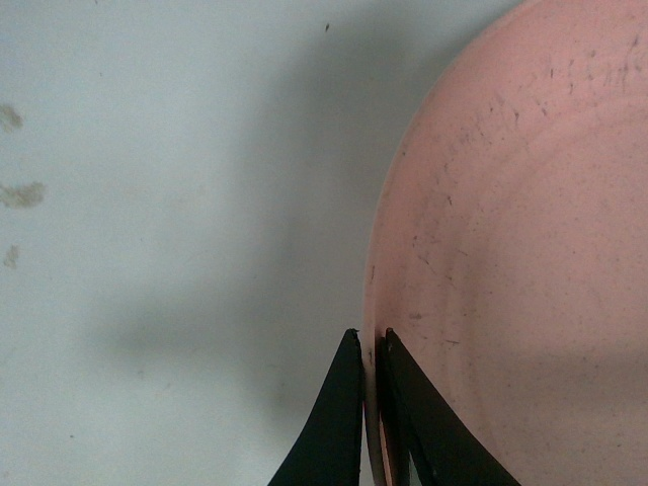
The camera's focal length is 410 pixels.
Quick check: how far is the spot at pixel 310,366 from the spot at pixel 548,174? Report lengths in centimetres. 9.7 cm
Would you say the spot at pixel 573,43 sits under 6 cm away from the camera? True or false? false
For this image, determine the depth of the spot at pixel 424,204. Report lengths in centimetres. 11.9 cm
